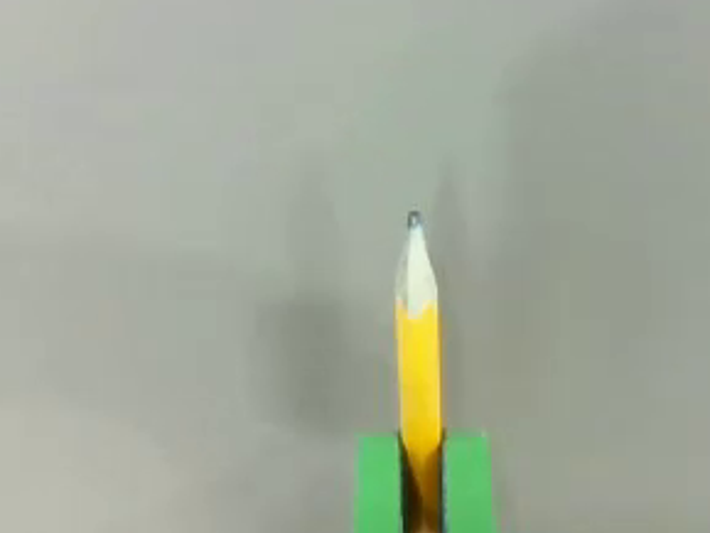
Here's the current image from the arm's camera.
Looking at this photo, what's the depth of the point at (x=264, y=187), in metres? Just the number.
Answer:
0.165
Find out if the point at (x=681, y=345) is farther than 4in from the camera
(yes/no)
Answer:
yes
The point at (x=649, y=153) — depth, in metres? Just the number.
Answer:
0.152
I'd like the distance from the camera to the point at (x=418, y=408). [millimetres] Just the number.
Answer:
138
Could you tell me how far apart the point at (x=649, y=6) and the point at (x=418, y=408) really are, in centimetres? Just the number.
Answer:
7.8
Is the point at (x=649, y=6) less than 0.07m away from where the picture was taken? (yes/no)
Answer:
no
